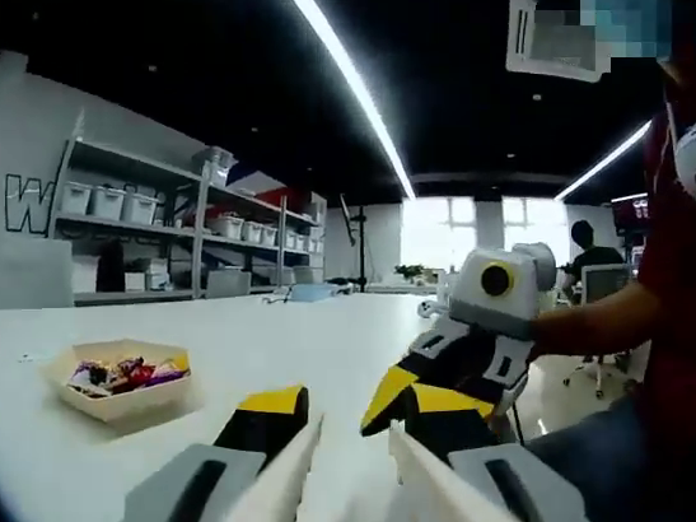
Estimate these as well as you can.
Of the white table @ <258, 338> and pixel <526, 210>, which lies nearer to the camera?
white table @ <258, 338>

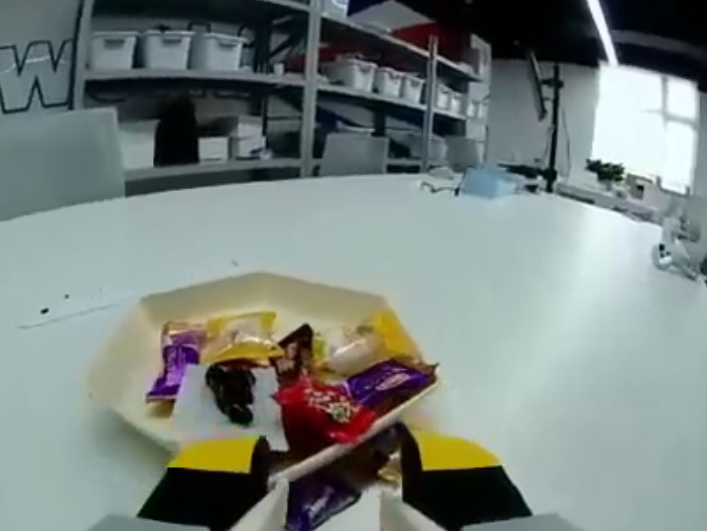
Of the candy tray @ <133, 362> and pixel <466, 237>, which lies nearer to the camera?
candy tray @ <133, 362>

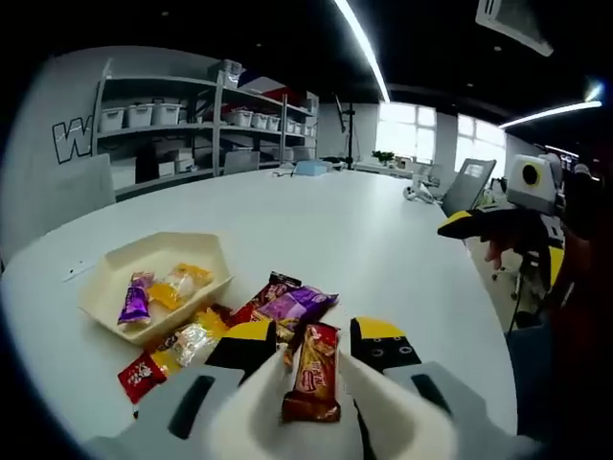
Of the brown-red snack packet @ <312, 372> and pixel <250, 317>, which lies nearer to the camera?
brown-red snack packet @ <312, 372>

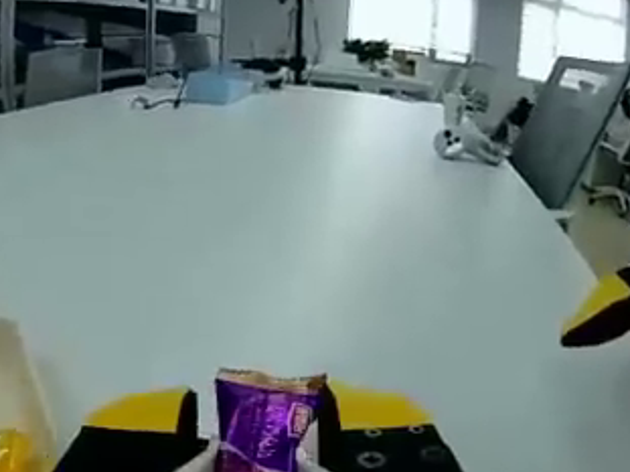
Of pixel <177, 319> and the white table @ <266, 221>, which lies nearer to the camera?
pixel <177, 319>

